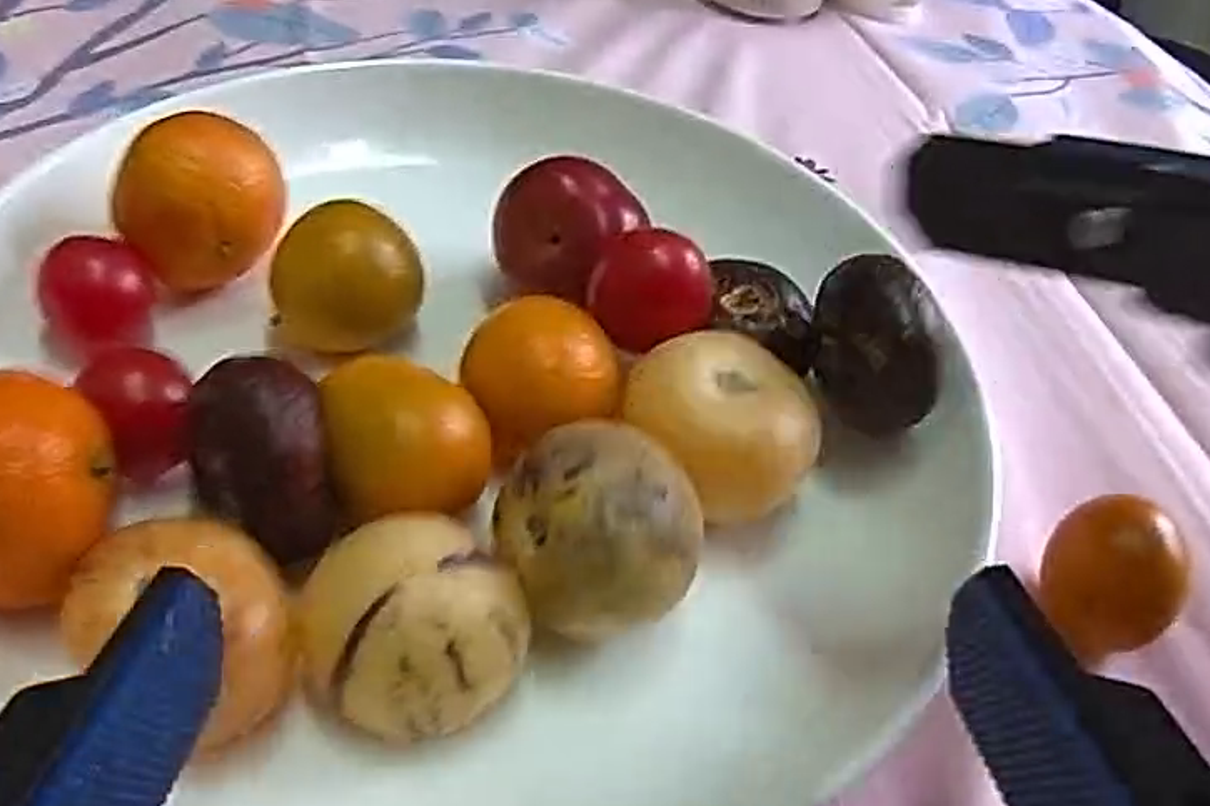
Q: To bring the orange fruit located at <1114, 571> over to the white plate located at <765, 768>, does the robot need to move it down or up in the image?
A: Down
Q: Hey, the place where the white plate located at <765, 768> is: how would the striped yellow-brown fruit located at <598, 533> have to move to get there, in the camera's left/right, up/down and forward/back?
A: Right: 2.9 centimeters; down: 4.2 centimeters; back: 0.9 centimeters
Q: In the robot's view, is the striped yellow-brown fruit located at <598, 533> narrower than 2 centimeters?
A: No
Q: Left or right: which way does the white plate located at <765, 768> travel to reach the orange fruit located at <1114, 571> in this shot?
A: Right
